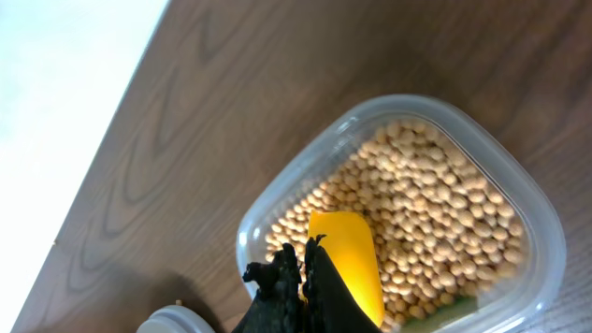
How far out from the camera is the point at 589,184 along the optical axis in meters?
0.16

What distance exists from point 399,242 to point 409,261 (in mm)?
11

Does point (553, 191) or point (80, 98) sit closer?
point (553, 191)

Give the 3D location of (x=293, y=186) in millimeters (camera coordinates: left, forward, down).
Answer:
(2, 179, 12)

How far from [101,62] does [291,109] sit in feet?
0.85

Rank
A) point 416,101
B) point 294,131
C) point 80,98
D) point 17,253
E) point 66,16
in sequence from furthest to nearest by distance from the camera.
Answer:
point 17,253 → point 80,98 → point 66,16 → point 294,131 → point 416,101

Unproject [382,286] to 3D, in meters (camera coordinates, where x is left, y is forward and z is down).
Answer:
(-0.051, 0.179, 0.071)

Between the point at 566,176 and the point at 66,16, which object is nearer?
the point at 566,176

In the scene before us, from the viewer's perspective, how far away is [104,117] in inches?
16.62

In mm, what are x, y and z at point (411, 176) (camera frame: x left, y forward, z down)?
(-62, 164, 5)

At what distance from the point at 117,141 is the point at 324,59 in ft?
1.11

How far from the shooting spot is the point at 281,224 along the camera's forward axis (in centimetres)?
20.6

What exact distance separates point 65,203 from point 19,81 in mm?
271

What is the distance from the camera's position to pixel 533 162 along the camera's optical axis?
0.17 m

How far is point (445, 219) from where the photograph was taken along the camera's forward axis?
151 mm

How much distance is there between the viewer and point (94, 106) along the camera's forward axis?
398mm

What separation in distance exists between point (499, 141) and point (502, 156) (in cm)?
7.3

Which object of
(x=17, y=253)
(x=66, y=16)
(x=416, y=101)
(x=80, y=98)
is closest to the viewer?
(x=416, y=101)

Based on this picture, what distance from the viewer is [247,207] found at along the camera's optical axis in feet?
0.96

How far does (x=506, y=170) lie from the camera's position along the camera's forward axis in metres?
0.12

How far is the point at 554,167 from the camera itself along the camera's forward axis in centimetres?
16.9

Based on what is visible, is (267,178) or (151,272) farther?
(151,272)

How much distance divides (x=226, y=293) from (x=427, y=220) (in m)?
0.24
